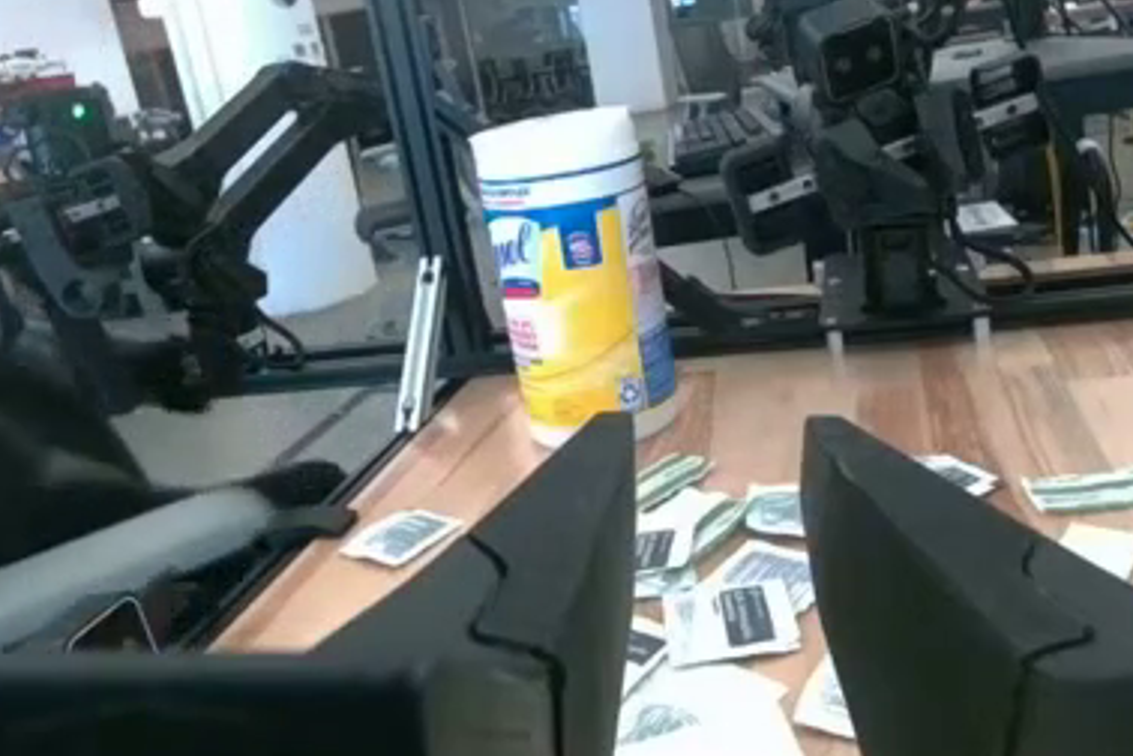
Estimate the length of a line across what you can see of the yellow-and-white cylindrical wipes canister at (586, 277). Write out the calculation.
Physical span ~ 9.4 cm
Edges: (503, 294), (656, 264)
Span in pixels = sqrt((656 - 503)**2 + (294 - 264)**2) = 156 px
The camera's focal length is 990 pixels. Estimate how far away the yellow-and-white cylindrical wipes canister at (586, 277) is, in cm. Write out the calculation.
Depth = focal length * physical span / span in pixels = 990 * 9.4 / 156 = 59.7 cm
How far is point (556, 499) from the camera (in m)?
0.084
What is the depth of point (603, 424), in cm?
10.5
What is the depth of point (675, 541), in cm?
47.6
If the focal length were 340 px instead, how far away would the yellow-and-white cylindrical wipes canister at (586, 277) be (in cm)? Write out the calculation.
Depth = focal length * physical span / span in pixels = 340 * 9.4 / 156 = 20.5 cm
